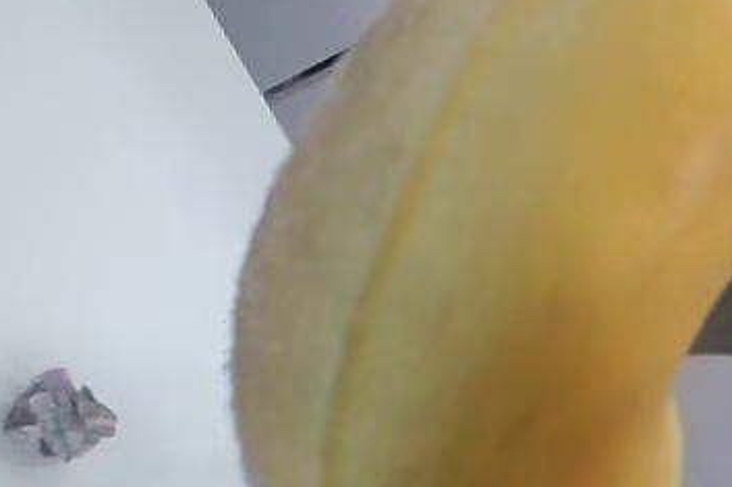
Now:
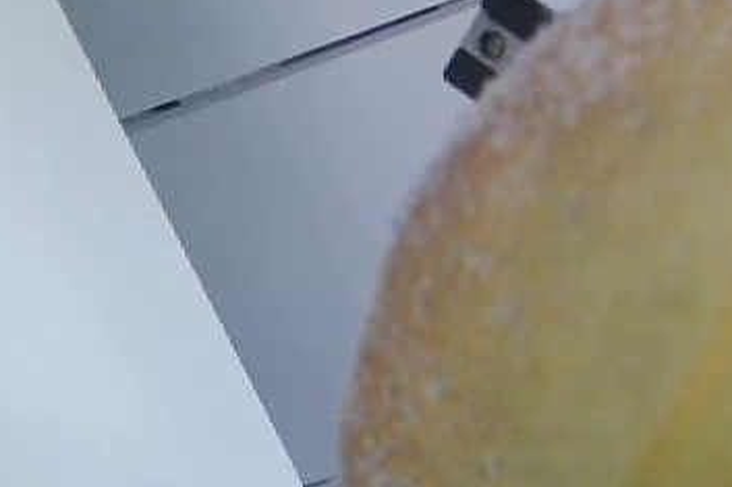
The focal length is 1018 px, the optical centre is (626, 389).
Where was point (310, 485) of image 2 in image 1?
hidden
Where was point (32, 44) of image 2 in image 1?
[177, 25]
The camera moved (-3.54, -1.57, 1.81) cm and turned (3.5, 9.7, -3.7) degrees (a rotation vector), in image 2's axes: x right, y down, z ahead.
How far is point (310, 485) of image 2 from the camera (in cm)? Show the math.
In image 1: hidden, so can't triangulate
Estimated depth ≈ 101.4 cm
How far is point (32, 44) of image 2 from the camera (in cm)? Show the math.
In image 1: (177, 25)
Lens distortion: small
Corrected for the turn = (177, 25) rotated by (-3.5, -9.7, 3.7) degrees = (-9, 28)
Parallax in x = -9 - 32 = -41 px
Pixels from centre = -9 - 626 = -635 px
Depth = (focal length * move right - pixels from centre * move ahead) / parallax = (1018 * (-3.54) - (-635) * 1.81) / (-41) = (-3603.72 - (-1149.35)) / (-41) = -2454.37 / (-41) = 59.9 cm
